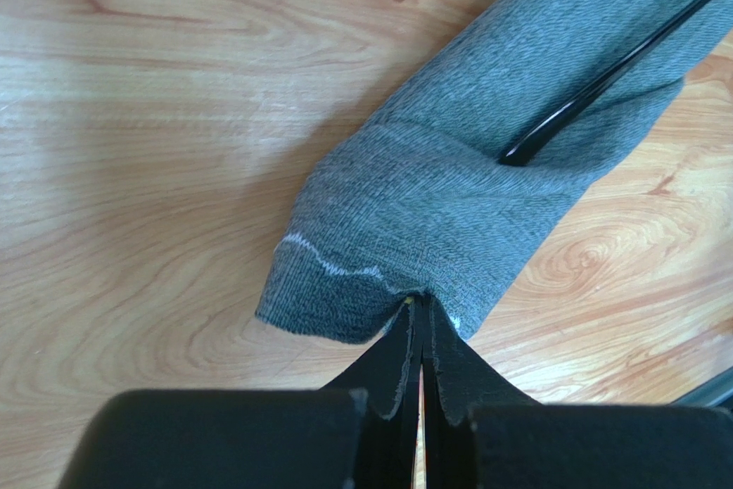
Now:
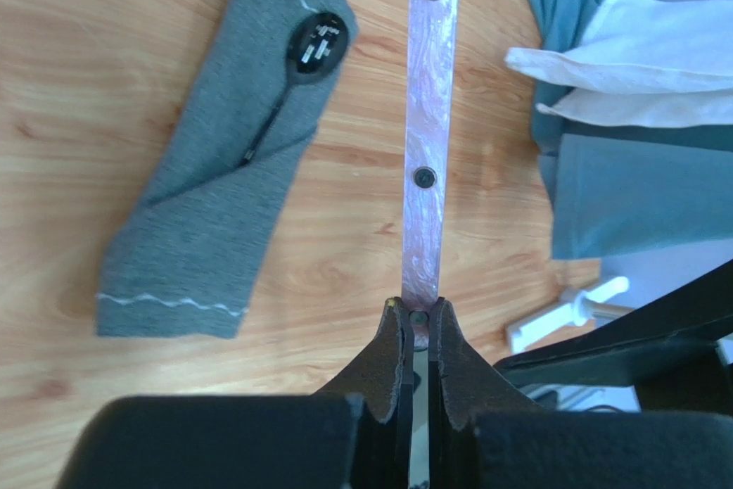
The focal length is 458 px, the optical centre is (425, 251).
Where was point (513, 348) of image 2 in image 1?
out of view
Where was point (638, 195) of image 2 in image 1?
out of view
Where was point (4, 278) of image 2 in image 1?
[90, 320]
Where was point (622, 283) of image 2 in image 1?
out of view
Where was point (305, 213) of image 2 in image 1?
hidden
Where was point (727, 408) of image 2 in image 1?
moved
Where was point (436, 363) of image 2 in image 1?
on the gripper
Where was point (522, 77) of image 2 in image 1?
out of view
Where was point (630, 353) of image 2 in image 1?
moved
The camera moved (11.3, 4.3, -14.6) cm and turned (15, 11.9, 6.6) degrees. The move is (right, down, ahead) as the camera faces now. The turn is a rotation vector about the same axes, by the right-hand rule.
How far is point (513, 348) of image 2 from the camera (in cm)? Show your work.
Same point in image 1: out of view, so can't triangulate
Depth ~ 57.0 cm
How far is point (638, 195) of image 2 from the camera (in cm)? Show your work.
Same point in image 1: out of view, so can't triangulate
Depth ~ 41.5 cm
